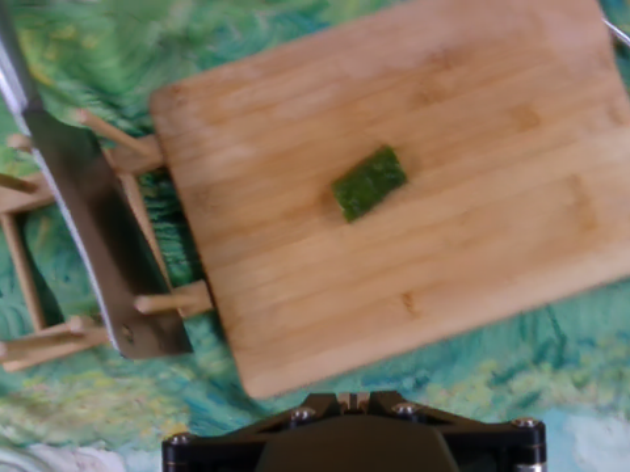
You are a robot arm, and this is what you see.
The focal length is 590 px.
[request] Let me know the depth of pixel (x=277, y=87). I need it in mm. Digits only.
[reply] 445
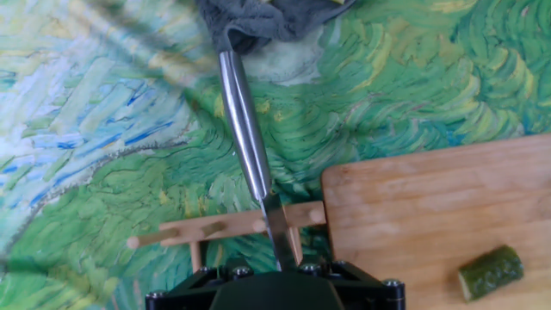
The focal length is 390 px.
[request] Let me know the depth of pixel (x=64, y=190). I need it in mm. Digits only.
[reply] 390
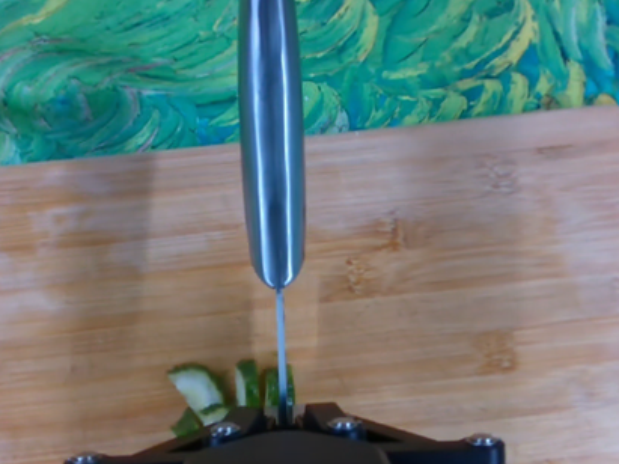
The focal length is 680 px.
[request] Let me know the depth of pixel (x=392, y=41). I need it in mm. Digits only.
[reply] 351
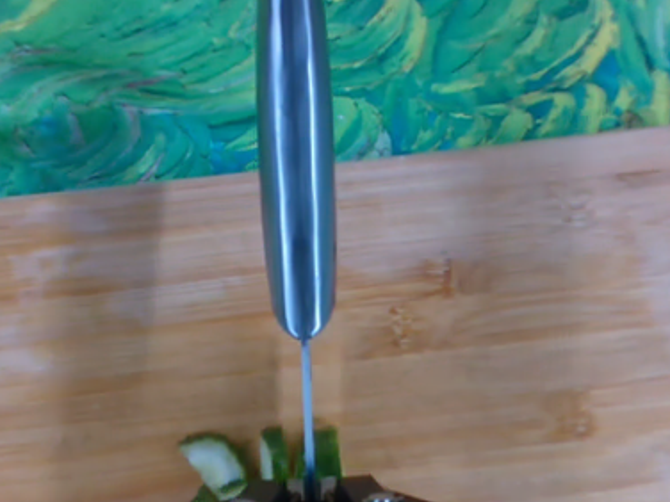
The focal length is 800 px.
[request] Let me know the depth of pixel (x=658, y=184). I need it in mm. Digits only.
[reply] 331
